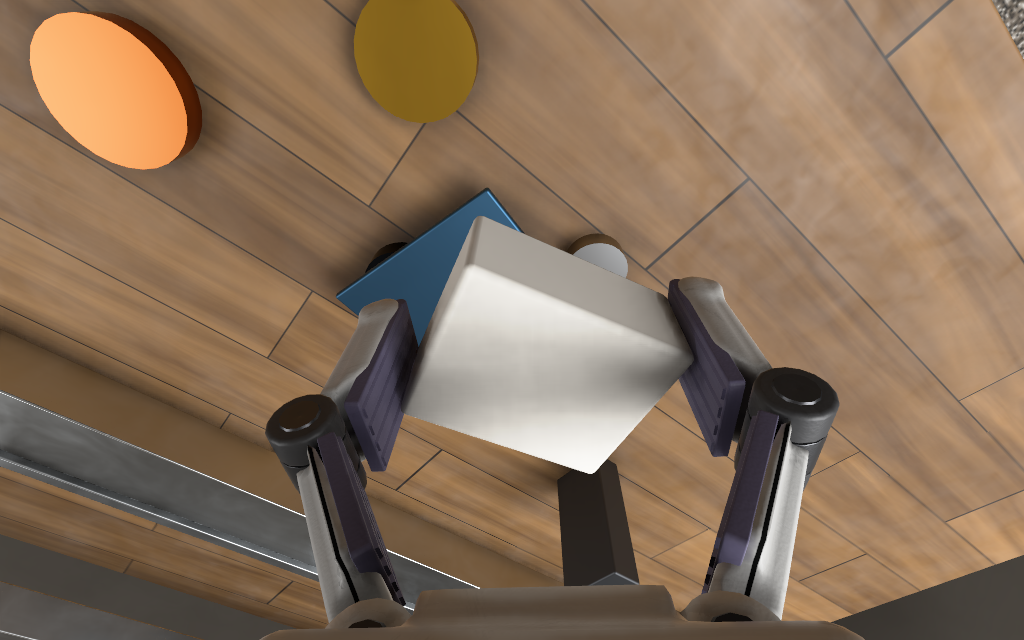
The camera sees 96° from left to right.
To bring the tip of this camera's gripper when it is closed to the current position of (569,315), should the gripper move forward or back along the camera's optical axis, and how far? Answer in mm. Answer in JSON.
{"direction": "back", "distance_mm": 32}

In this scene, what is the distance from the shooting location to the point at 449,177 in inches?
12.30

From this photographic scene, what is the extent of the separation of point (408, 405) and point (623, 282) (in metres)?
0.067

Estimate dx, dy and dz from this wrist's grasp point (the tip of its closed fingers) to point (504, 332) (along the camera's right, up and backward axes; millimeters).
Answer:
(-9, 2, 28)

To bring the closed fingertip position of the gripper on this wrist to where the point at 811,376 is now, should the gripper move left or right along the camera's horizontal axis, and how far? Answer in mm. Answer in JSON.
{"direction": "right", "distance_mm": 53}

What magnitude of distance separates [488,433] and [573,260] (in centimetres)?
5.2

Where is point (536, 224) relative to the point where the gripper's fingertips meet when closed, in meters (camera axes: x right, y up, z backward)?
(0.010, 0.073, -0.194)

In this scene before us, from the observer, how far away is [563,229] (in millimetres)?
332

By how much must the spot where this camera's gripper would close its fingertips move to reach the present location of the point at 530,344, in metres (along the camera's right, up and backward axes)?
(-0.003, -0.001, 0.027)

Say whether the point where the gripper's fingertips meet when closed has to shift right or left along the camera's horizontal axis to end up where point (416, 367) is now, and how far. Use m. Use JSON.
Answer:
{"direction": "left", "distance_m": 0.033}

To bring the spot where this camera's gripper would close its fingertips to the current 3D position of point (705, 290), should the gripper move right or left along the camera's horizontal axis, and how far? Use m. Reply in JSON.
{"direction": "right", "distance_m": 0.044}

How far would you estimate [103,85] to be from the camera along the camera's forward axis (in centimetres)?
27.0

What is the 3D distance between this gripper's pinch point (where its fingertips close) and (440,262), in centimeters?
19.9

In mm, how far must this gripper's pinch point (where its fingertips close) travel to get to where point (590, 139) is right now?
204

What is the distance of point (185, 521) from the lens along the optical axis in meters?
0.461

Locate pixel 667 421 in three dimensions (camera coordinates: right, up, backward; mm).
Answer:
(147, -96, -441)

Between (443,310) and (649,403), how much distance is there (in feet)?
0.189

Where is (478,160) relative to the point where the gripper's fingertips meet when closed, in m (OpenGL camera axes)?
(-0.030, 0.110, -0.169)

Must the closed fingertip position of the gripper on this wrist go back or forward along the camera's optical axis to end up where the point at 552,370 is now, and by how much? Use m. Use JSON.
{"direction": "back", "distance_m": 0.022}

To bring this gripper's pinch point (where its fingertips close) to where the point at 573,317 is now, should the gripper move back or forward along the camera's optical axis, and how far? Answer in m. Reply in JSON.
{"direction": "back", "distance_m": 0.031}
